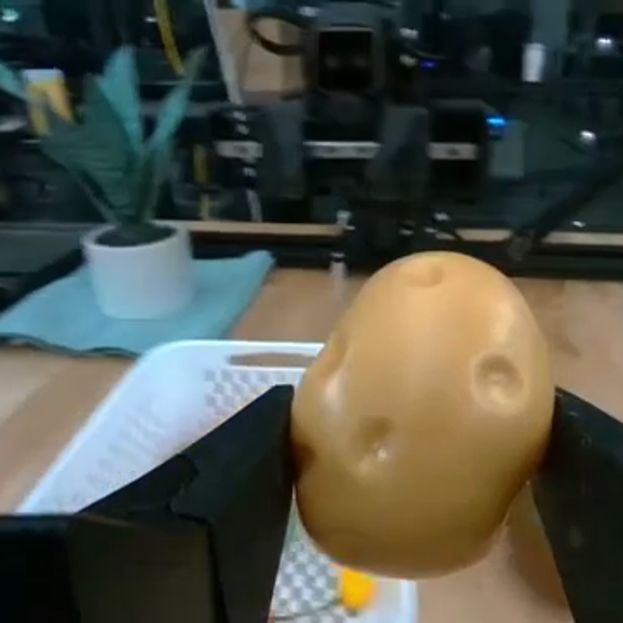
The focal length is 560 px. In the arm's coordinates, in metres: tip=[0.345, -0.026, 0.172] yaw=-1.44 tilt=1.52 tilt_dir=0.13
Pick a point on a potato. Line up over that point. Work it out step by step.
Potato: pixel (423, 411)
Where the gripper would land: (415, 414)
Offset right in the picture ≈ -0.002 m
Offset up in the picture ≈ -0.024 m
Picture right, in the arm's axes = (cos(yaw), sin(yaw)) = (cos(-1.44), sin(-1.44)) = (0.130, -0.991)
Picture up, in the arm's axes = (-sin(yaw), cos(yaw)) = (0.991, 0.130)
Move = offset right × picture right + offset up × picture up = -0.002 × (0.130, -0.991) + (-0.024) × (0.991, 0.130) = (-0.024, -0.001) m
New position = tip + move = (0.345, -0.026) + (-0.024, -0.001) = (0.321, -0.027) m
Length of the move = √((-0.024)² + (-0.001)²) = 0.024 m
Lined up before the move (within 0.02 m)? 0.024 ≥ 0.02, so no
